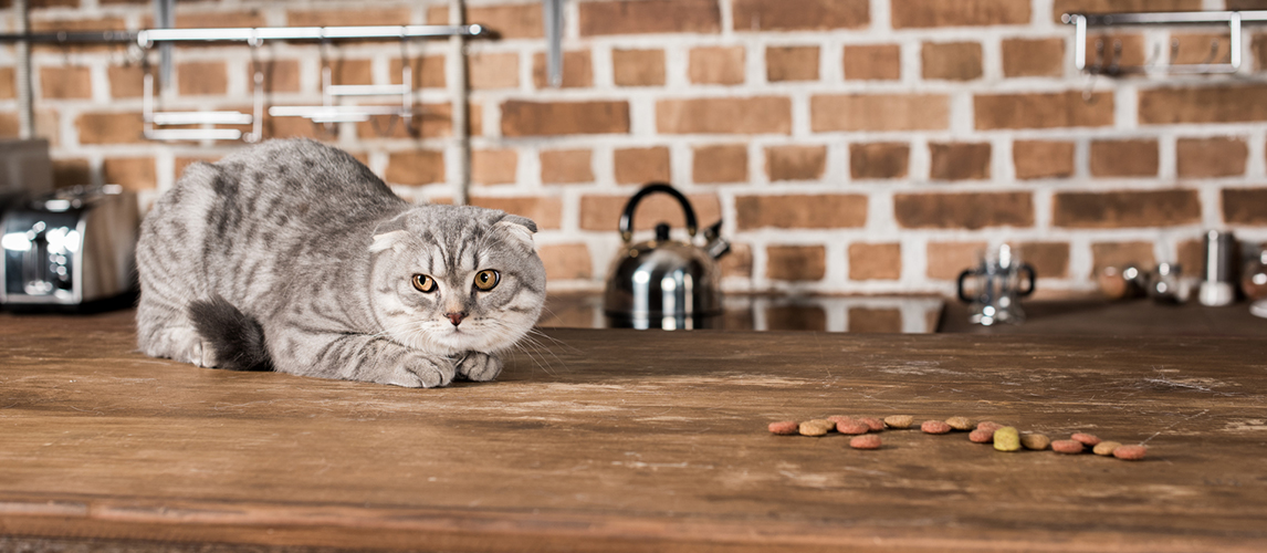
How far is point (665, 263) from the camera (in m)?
1.78
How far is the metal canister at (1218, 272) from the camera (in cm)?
186.1
